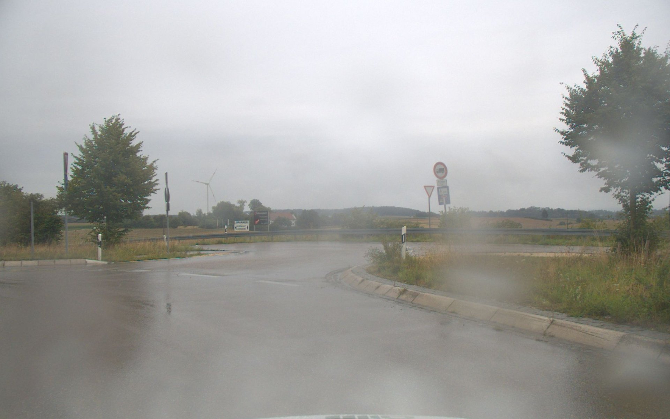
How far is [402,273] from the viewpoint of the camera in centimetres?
1221

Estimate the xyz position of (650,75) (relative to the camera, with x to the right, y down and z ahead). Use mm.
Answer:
(8083, -3235, 14677)

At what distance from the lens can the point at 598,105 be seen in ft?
51.8

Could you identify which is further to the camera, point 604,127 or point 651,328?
point 604,127

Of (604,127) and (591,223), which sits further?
(591,223)

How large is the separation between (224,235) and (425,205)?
2585cm

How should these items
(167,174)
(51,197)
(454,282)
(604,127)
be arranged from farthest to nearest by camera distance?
1. (167,174)
2. (51,197)
3. (604,127)
4. (454,282)

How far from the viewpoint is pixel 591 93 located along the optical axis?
15.4 meters

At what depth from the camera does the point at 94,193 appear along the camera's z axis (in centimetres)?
2784

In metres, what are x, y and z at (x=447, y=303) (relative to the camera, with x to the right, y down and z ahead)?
(1.71, 1.48, 9.01)

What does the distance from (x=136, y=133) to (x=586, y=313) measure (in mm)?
26085

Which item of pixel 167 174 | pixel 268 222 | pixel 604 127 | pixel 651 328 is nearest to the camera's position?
pixel 651 328

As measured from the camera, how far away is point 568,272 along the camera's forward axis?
476 inches

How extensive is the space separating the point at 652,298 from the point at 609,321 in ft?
2.09

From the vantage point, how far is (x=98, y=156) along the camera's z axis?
2738 centimetres

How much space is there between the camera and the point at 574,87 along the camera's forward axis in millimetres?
15453

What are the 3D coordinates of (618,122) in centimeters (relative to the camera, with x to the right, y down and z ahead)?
(738, -210, 1495)

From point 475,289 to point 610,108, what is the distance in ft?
25.3

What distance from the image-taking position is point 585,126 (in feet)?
53.0

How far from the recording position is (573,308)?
25.5 feet

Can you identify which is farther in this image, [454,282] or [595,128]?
[595,128]

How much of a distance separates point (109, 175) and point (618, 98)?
75.9 feet

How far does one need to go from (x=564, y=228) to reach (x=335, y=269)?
16598 mm
